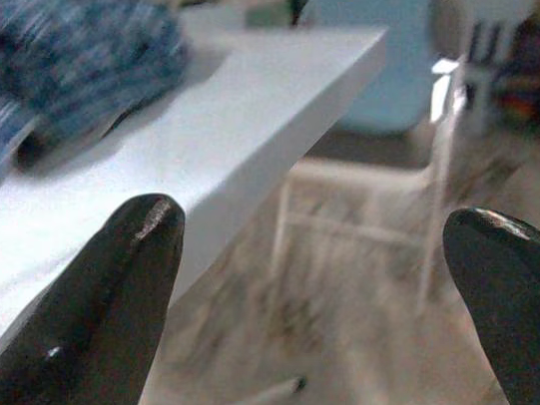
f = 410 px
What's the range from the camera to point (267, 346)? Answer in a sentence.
Point (267, 346) lies at roughly 101.0 centimeters from the camera.
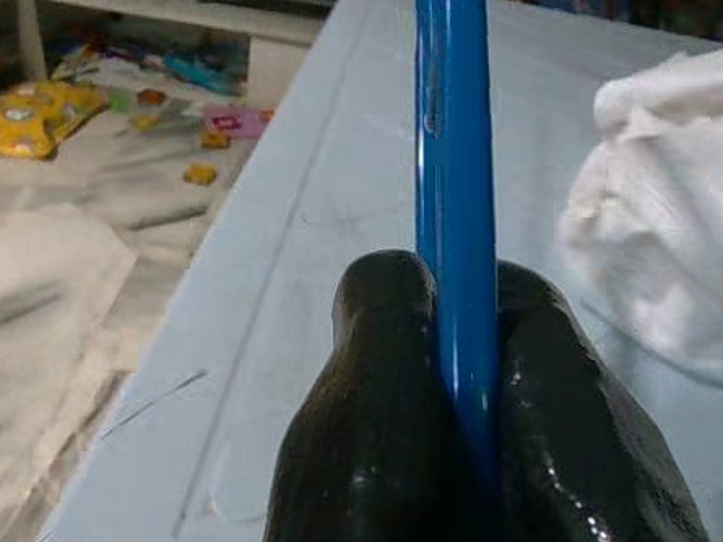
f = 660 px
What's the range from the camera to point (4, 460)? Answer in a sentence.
Point (4, 460) lies at roughly 100.7 centimeters from the camera.
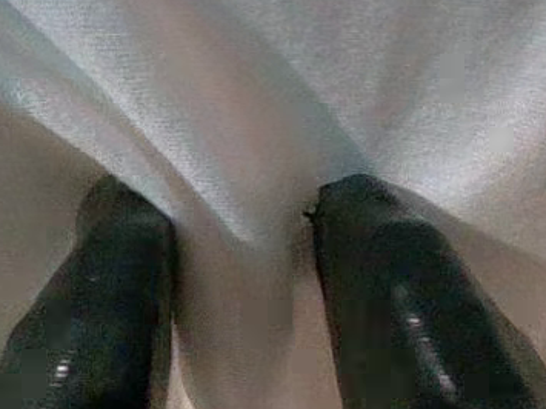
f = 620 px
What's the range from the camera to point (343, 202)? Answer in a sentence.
Point (343, 202) lies at roughly 9.2 centimeters from the camera.
